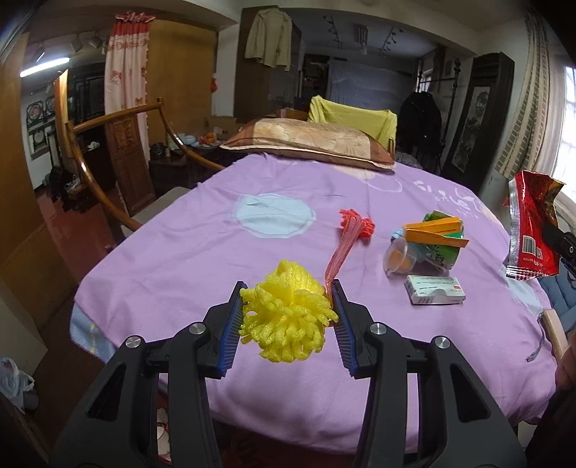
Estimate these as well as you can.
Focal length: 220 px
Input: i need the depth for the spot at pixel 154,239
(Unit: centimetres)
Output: The camera is 31.8 cm from the spot at pixel 154,239.
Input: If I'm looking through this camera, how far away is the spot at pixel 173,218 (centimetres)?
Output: About 37.1 cm.
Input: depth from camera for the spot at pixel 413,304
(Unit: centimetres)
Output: I'd estimate 26.5 cm.
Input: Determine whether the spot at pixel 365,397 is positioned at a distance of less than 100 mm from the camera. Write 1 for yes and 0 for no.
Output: 0
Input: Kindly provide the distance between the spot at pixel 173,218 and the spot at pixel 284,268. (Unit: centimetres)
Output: 33.2 cm or so.
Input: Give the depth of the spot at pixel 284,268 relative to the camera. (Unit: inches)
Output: It's about 4.6 in away.
